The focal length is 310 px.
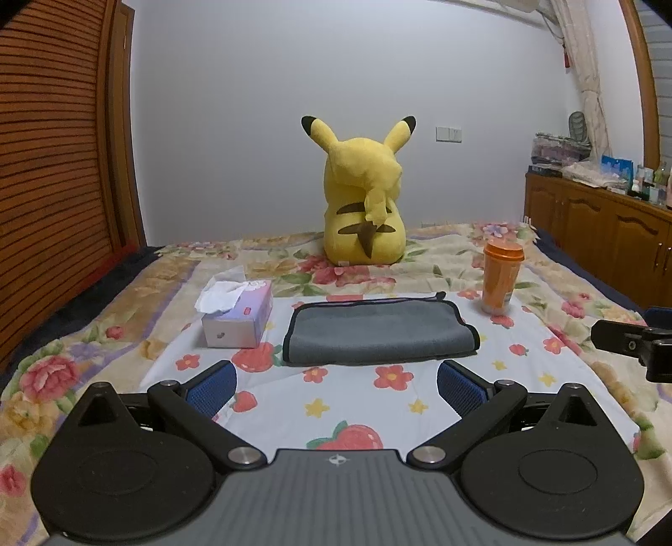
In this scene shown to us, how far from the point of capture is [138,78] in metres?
1.330

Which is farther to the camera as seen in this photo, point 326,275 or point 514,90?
point 514,90

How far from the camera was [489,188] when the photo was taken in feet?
5.871

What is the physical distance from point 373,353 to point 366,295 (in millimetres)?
221

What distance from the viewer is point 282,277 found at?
2.642ft

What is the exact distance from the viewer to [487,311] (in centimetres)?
56.9

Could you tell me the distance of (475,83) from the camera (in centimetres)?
149.5

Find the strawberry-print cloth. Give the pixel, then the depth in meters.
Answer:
[336, 403], 0.374 meters

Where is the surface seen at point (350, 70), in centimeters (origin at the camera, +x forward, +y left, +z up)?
(146.9, -5.9, 126.3)

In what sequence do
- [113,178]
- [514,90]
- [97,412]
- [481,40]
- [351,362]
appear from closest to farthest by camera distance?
[97,412], [351,362], [113,178], [481,40], [514,90]

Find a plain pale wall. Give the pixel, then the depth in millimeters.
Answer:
[260,104], 1525 millimeters

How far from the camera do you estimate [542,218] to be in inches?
64.88

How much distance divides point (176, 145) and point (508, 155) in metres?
2.101

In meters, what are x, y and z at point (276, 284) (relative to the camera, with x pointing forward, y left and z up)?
(0.764, 0.156, 0.015)

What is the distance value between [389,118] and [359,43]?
516 mm

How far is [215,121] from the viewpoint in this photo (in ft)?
5.044

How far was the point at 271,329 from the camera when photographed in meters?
0.540

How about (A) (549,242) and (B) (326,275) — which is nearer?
(B) (326,275)

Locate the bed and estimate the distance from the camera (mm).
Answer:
(441, 252), 942 mm

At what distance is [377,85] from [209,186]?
1.165 m
